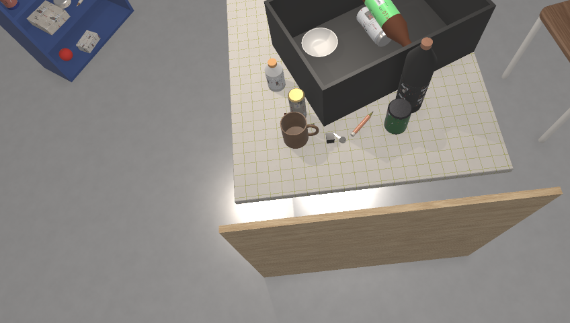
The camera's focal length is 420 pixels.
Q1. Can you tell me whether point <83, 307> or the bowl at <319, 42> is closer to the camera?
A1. the bowl at <319, 42>

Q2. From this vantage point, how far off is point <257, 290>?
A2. approx. 1.85 meters

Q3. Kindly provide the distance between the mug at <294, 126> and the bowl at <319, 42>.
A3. approx. 0.36 meters

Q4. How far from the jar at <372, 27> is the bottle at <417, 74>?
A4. approx. 0.37 meters

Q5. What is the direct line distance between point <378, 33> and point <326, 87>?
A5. approx. 0.40 meters

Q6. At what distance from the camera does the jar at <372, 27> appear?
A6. approx. 1.48 meters

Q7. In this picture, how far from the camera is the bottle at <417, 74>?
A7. approx. 1.20 meters

